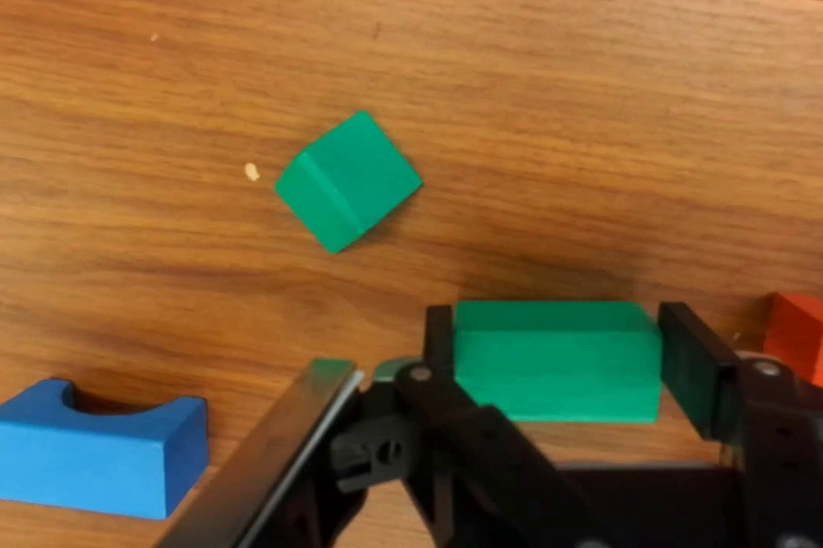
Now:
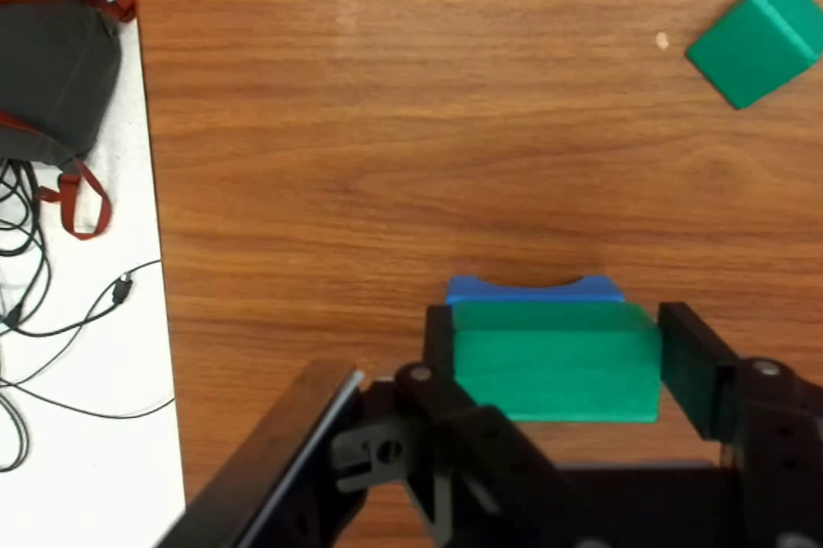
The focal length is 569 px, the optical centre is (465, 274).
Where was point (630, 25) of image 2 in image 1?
[217, 151]
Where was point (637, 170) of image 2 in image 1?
[232, 299]
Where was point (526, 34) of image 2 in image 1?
[108, 144]
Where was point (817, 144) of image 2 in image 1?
[413, 298]
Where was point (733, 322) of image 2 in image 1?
hidden
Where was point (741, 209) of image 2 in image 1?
[340, 352]
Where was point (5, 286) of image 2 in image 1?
out of view
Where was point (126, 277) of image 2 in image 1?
hidden
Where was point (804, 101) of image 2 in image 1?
[399, 254]
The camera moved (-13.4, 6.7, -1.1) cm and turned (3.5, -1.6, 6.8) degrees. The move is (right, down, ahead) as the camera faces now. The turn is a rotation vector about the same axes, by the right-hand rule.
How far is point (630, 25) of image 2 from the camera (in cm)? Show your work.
Match in image 1: (217, 151)
Lens distortion: small
With the camera's turn undone = (217, 151) rotated by (-3.5, 1.6, -6.8) degrees = (227, 217)
Disparity in x = 227 − 630 = -403 px
Pixels from centre = 227 − 465 = -238 px
Depth = (focal length × move right − pixels from centre × move ahead) / disparity = (569 × (-13.4) − (-238) × (-1.1)) / (-403) = (-7624.6 − 261.8) / (-403) = -7886.4 / (-403) = 19.6 cm
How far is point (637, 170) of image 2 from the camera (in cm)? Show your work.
Match in image 1: (232, 299)
Lens distortion: small
With the camera's turn undone = (232, 299) rotated by (-3.5, 1.6, -6.8) degrees = (256, 360)
Disparity in x = 256 − 637 = -381 px
Pixels from centre = 256 − 465 = -209 px
Depth = (focal length × move right − pixels from centre × move ahead) / disparity = (569 × (-13.4) − (-209) × (-1.1)) / (-381) = (-7624.6 − 229.9) / (-381) = -7854.5 / (-381) = 20.6 cm
